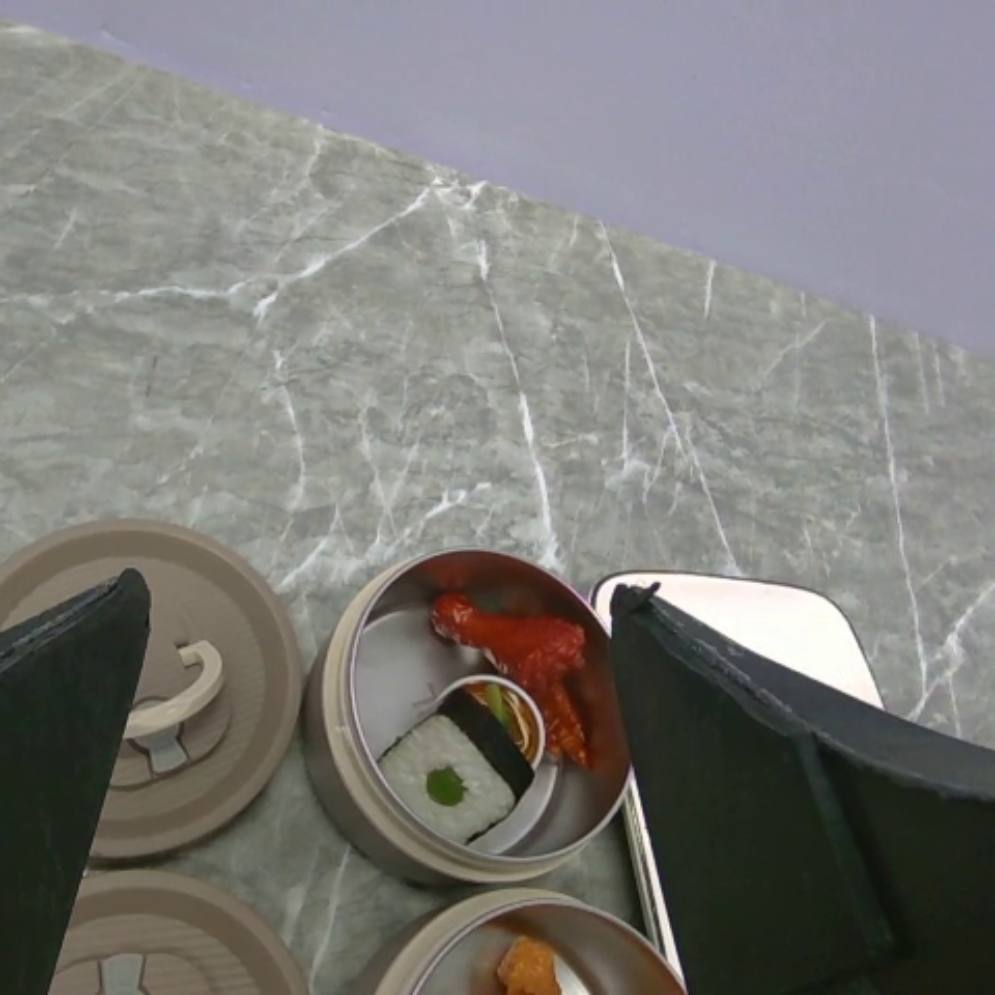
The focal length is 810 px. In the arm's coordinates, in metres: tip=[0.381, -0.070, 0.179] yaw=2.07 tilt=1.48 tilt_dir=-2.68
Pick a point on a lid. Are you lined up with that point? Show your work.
Lid: at (214, 716)
Spot straight below the gripper: (219, 790)
Offset right in the image ≈ -0.005 m
Offset up in the image ≈ 0.023 m
Image right, in the arm's axes = (cos(yaw), sin(yaw)) = (cos(2.07), sin(2.07)) = (-0.479, 0.878)
Image up, in the arm's axes = (-sin(yaw), cos(yaw)) = (-0.878, -0.479)
Move = offset right × image right + offset up × image up = -0.005 × (-0.479, 0.878) + 0.023 × (-0.878, -0.479) = (-0.018, -0.015) m
New position = tip + move = (0.381, -0.070) + (-0.018, -0.015) = (0.363, -0.085) m
Length of the move = √((-0.018)² + (-0.015)²) = 0.023 m
Lined up (within 0.02 m)? 0.023 ≥ 0.02, so no
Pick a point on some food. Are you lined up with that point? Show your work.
Food: at (459, 772)
Spot straight below the gripper: (219, 790)
Offset right in the image ≈ 0.073 m
Offset up in the image ≈ 0.007 m
Image right, in the arm's axes = (cos(yaw), sin(yaw)) = (cos(2.07), sin(2.07)) = (-0.479, 0.878)
Image up, in the arm's axes = (-sin(yaw), cos(yaw)) = (-0.878, -0.479)
Move = offset right × image right + offset up × image up = 0.073 × (-0.479, 0.878) + 0.007 × (-0.878, -0.479) = (-0.041, 0.061) m
New position = tip + move = (0.381, -0.070) + (-0.041, 0.061) = (0.340, -0.009) m
Length of the move = √((-0.041)² + 0.061²) = 0.073 m
Lined up (within 0.02 m)? 0.073 ≥ 0.02, so no
